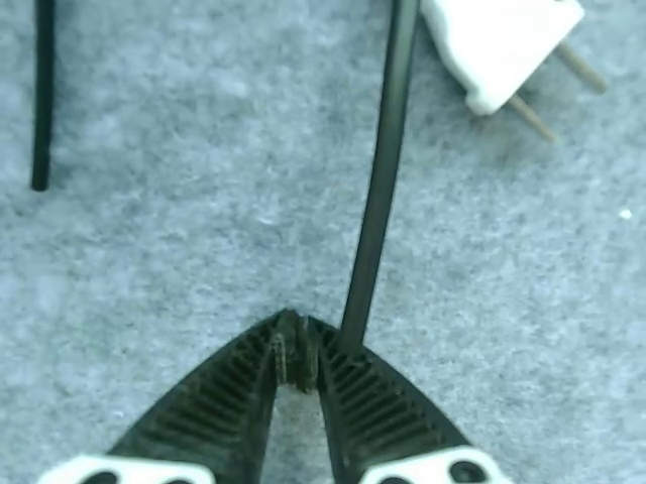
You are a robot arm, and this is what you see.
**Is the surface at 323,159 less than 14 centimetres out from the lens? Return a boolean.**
true

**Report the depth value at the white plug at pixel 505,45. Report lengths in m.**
I'd say 0.084 metres.

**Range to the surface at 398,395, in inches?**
Approximately 3.6 inches.

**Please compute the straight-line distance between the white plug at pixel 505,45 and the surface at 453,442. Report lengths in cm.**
Somewhere around 7.3 centimetres.

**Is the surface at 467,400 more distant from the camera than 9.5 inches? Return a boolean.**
false

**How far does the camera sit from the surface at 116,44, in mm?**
95 millimetres.

